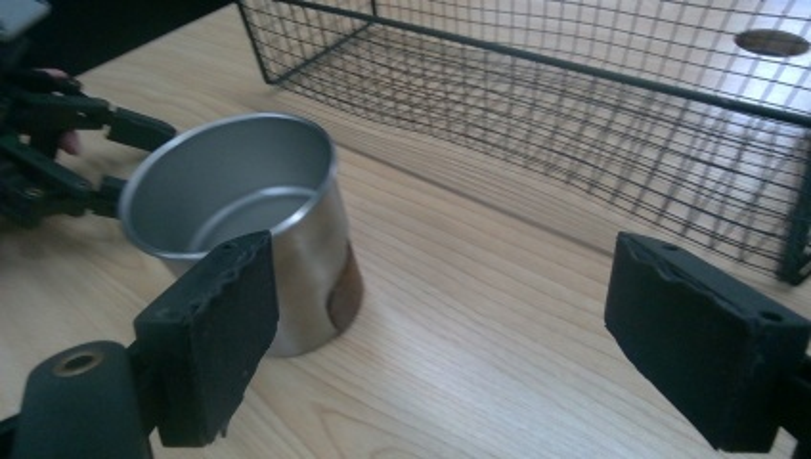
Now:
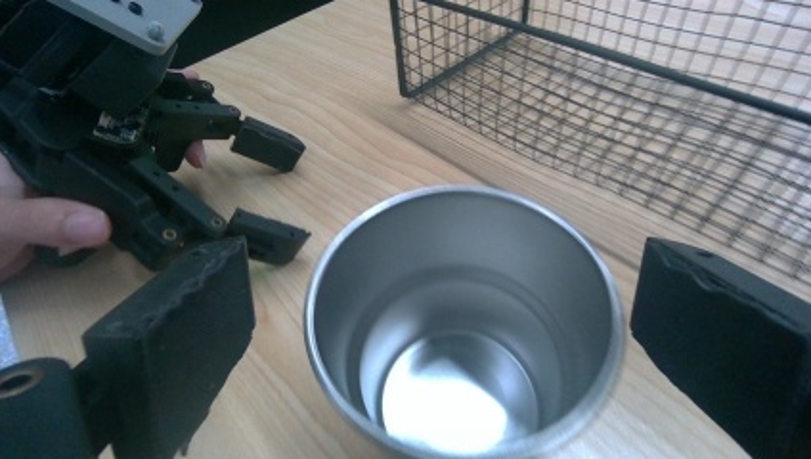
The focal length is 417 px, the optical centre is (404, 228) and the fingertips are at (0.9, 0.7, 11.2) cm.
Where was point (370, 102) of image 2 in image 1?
[240, 92]
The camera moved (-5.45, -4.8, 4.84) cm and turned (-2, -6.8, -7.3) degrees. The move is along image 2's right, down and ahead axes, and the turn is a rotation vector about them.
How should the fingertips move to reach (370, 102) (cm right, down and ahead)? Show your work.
Same point in image 1: (240, 92)
Lens distortion: small
Corrected for the turn = (240, 92) rotated by (2, 6.8, 7.3) degrees = (312, 65)
Disparity in x = 312 - 370 = -58 px
Pixels from centre = 312 - 404 = -92 px
Depth = (focal length · move right - pixels from centre · move ahead) / disparity = (417 · (-5.45) - (-92) · 4.84) / (-58) = (-2272.65 - (-445.28)) / (-58) = -1827.37 / (-58) = 31.5 cm
Right of the camera = (x - centre x) · depth / focal length = (370 - 404) · 31.5 / 417 = -2.6 cm
Down from the camera = (y - centre y) · depth / focal length = (102 - 228) · 31.5 / 417 = -9.5 cm
Offset = (right, down, depth) - fingertips = (-2.6, -9.5, 31.5) - (0.9, 0.7, 11.2) = (-3.5, -10.2, 20.3) cm
Between the fingers? no
